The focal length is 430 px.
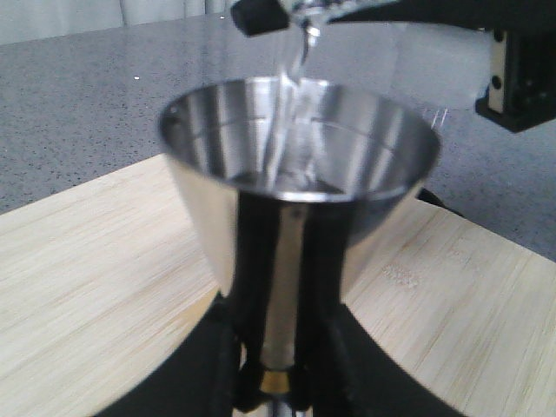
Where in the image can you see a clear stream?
(292,104)

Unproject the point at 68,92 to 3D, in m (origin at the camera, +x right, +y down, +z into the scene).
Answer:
(-0.205, -0.096, 0.422)

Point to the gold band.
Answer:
(278,380)

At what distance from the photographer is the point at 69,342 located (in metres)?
0.187

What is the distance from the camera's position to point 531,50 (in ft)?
0.405

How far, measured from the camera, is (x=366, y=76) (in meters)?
0.570

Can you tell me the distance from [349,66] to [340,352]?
56.2 cm

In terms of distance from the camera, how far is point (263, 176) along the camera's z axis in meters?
0.100

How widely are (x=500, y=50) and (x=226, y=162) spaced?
0.091 m

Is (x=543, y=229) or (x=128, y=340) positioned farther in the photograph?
(x=543, y=229)

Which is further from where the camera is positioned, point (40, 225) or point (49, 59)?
point (49, 59)

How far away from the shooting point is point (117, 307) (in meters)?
0.205

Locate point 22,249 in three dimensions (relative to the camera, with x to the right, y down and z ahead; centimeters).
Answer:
(-13.3, 3.1, 22.5)

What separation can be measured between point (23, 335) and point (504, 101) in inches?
8.17

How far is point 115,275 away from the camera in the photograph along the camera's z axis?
220mm

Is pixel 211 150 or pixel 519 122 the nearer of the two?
pixel 211 150

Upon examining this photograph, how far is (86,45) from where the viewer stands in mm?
533

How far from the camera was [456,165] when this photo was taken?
39.7cm

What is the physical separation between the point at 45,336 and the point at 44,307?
0.053 ft
